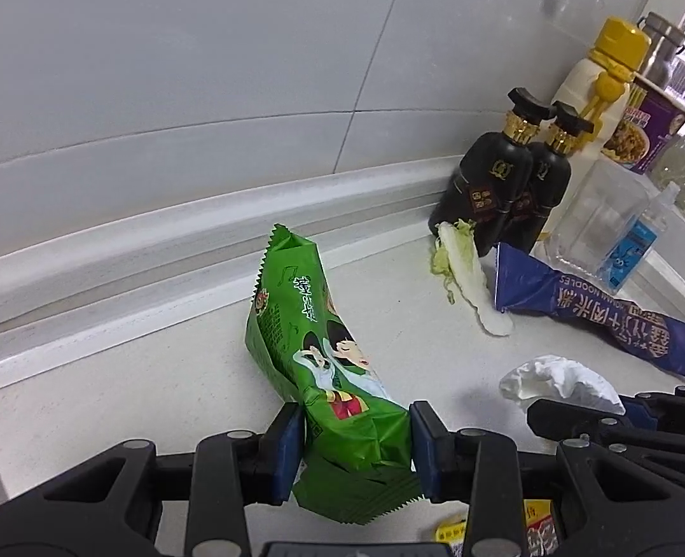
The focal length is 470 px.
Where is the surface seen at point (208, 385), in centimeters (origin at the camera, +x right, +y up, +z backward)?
(-7.2, -5.6, -23.9)

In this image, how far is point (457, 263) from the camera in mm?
377

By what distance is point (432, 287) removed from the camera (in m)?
0.36

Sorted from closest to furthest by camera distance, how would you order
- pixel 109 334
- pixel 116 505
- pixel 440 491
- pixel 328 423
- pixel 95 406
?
pixel 116 505 < pixel 440 491 < pixel 328 423 < pixel 95 406 < pixel 109 334

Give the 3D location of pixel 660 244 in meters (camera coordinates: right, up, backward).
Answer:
(0.347, 0.042, -0.428)

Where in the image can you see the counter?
[137,419]

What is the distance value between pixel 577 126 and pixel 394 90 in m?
0.18

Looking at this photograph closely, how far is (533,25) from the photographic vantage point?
342 millimetres

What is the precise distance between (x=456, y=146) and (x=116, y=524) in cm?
39.9

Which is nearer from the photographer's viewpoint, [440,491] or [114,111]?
[440,491]

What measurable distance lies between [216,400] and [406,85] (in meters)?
0.24

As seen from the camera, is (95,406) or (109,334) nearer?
(95,406)

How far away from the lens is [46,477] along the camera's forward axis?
0.564 feet

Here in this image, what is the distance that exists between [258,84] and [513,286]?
0.25m

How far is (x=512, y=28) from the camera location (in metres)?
0.33

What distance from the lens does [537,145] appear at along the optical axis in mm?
388

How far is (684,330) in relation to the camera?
0.38 m

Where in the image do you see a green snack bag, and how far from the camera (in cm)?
[322, 374], 14.4 cm

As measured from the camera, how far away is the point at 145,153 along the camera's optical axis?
211 millimetres
